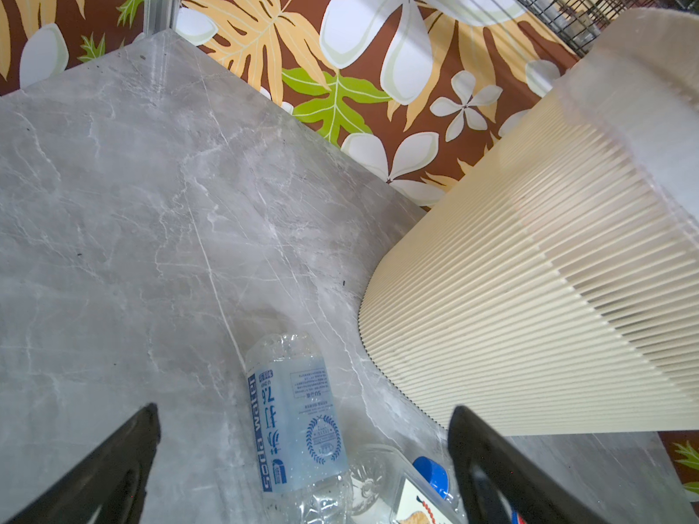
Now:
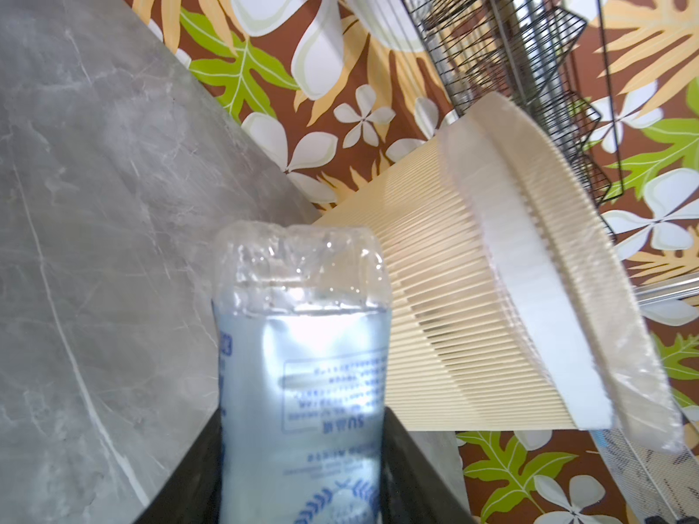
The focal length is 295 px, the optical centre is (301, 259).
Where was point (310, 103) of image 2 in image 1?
[404, 109]
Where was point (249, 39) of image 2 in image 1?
[338, 72]
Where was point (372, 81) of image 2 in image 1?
[468, 65]
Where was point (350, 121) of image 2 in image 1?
[450, 113]
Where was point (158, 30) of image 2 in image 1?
[267, 93]
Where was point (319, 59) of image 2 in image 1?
[407, 65]
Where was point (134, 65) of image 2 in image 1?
[253, 123]
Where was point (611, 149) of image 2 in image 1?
out of view
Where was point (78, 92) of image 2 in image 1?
[221, 151]
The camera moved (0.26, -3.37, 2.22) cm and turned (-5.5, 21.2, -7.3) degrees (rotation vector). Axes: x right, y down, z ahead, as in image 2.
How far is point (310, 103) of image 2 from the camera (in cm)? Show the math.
Same point in image 1: (404, 109)
Lens distortion: small, but non-square pixels can throw off triangulation
Estimated depth ~ 48.6 cm
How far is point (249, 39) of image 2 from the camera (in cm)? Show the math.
Same point in image 1: (338, 72)
Lens distortion: small, but non-square pixels can throw off triangulation
Estimated depth ~ 43.2 cm
